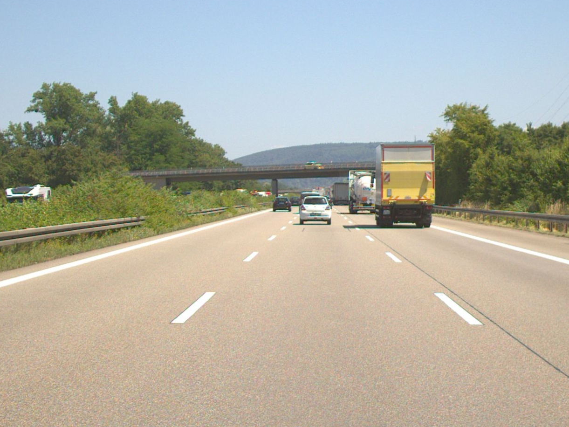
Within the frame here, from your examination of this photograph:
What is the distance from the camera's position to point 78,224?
42184 mm

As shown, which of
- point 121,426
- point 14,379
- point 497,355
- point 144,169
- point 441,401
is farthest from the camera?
point 144,169

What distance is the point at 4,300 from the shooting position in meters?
22.5

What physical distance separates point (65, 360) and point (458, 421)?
507cm

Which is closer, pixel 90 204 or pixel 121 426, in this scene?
pixel 121 426

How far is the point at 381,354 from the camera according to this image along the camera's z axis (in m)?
15.5

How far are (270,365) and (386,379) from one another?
1.47 metres

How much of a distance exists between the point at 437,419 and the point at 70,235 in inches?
1262

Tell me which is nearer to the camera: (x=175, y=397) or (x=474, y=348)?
(x=175, y=397)

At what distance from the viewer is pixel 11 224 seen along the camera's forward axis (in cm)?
3533

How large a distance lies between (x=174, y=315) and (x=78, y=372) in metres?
6.14

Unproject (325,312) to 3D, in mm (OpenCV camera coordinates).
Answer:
(541, 1267, 20700)

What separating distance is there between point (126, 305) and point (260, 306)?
182 centimetres

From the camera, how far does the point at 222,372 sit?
13775 millimetres

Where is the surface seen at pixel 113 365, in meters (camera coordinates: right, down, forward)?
(-1.51, 1.34, 14.18)

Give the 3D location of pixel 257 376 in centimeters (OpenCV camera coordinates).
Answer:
(-22, 136, 1339)

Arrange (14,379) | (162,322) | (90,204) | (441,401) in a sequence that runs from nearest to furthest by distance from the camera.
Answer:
(441,401) < (14,379) < (162,322) < (90,204)

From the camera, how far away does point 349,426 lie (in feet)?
34.3

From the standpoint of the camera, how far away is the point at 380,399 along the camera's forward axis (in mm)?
11785

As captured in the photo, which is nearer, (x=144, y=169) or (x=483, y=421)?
(x=483, y=421)

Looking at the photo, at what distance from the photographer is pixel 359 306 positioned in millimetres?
21614

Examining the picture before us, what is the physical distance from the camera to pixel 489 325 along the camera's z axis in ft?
61.2

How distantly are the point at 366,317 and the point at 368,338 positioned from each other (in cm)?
289
